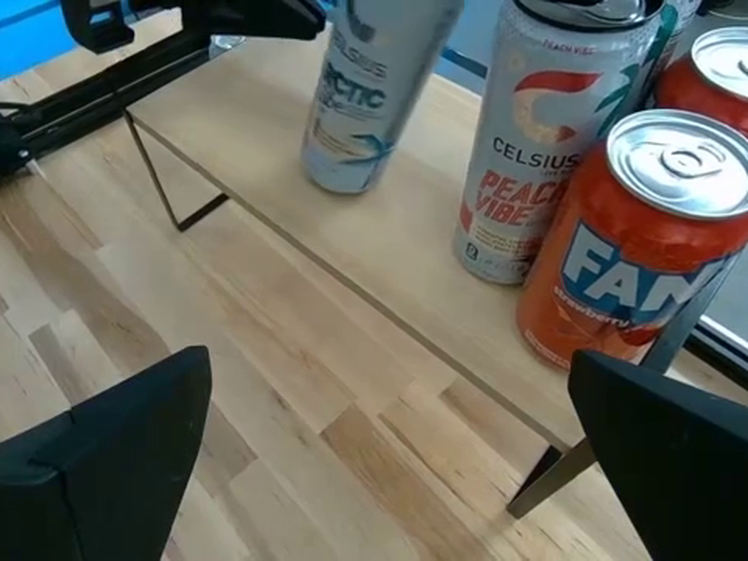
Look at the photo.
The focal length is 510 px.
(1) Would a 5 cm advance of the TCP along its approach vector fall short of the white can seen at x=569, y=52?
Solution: Yes
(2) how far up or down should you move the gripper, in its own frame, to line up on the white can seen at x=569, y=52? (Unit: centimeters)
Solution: It's 6.9 cm up in the gripper's frame.
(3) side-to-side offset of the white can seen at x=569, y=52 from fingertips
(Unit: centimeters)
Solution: About 6.6 cm to the right, I think.
